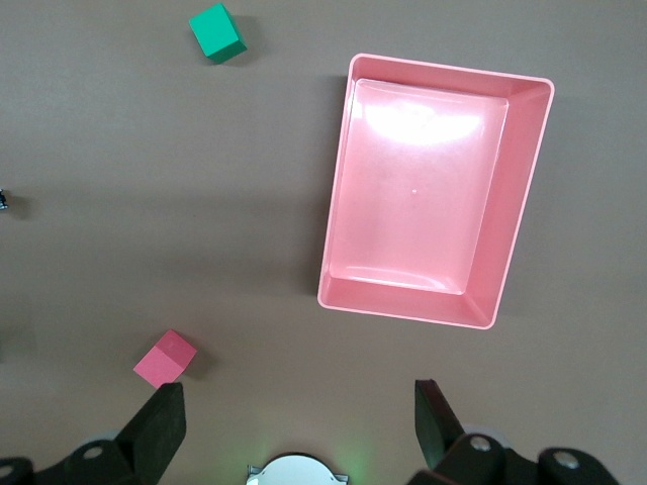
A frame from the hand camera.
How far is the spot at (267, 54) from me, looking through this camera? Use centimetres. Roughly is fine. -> 55cm.
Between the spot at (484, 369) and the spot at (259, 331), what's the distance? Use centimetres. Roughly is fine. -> 38cm.
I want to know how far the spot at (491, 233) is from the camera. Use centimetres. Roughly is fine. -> 56cm.
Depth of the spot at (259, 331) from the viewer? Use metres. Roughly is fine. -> 0.66m.
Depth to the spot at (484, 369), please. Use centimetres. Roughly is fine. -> 65cm.
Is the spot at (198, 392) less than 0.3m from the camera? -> No.
